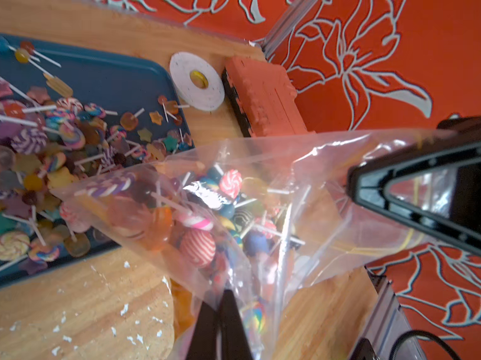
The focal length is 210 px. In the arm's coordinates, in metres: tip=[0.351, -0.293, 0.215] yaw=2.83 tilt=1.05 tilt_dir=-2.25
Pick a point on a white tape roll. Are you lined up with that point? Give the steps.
White tape roll: at (197, 81)
Where the gripper would land if it went straight down: (125, 299)
Offset right in the image ≈ 0.069 m
Offset up in the image ≈ 0.367 m
Image right, in the arm's axes = (cos(yaw), sin(yaw)) = (cos(2.83), sin(2.83)) = (-0.952, 0.307)
Image up, in the arm's axes = (-sin(yaw), cos(yaw)) = (-0.307, -0.952)
Move = offset right × image right + offset up × image up = 0.069 × (-0.952, 0.307) + 0.367 × (-0.307, -0.952) = (-0.178, -0.328) m
Target = tip + move = (0.351, -0.293) + (-0.178, -0.328) = (0.173, -0.621) m
Length of the move = √((-0.178)² + (-0.328)²) = 0.373 m
Lined up (within 0.02 m)? 0.373 ≥ 0.02, so no
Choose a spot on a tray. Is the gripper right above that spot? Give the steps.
Tray: at (112, 88)
Where the gripper would land if it went straight down: (125, 299)
Offset right in the image ≈ -0.070 m
Offset up in the image ≈ 0.264 m
Image right, in the arm's axes = (cos(yaw), sin(yaw)) = (cos(2.83), sin(2.83)) = (-0.952, 0.307)
Image up, in the arm's axes = (-sin(yaw), cos(yaw)) = (-0.307, -0.952)
Move = offset right × image right + offset up × image up = -0.070 × (-0.952, 0.307) + 0.264 × (-0.307, -0.952) = (-0.014, -0.273) m
Target = tip + move = (0.351, -0.293) + (-0.014, -0.273) = (0.337, -0.566) m
Length of the move = √((-0.014)² + (-0.273)²) = 0.273 m
Lined up (within 0.02 m)? 0.273 ≥ 0.02, so no
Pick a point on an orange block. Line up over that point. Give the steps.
Orange block: at (263, 94)
Where the gripper would land if it went straight down: (125, 299)
Offset right in the image ≈ 0.197 m
Offset up in the image ≈ 0.358 m
Image right, in the arm's axes = (cos(yaw), sin(yaw)) = (cos(2.83), sin(2.83)) = (-0.952, 0.307)
Image up, in the arm's axes = (-sin(yaw), cos(yaw)) = (-0.307, -0.952)
Move = offset right × image right + offset up × image up = 0.197 × (-0.952, 0.307) + 0.358 × (-0.307, -0.952) = (-0.297, -0.280) m
Target = tip + move = (0.351, -0.293) + (-0.297, -0.280) = (0.054, -0.573) m
Length of the move = √((-0.297)² + (-0.280)²) = 0.408 m
Already lined up (within 0.02 m)? 0.408 ≥ 0.02, so no
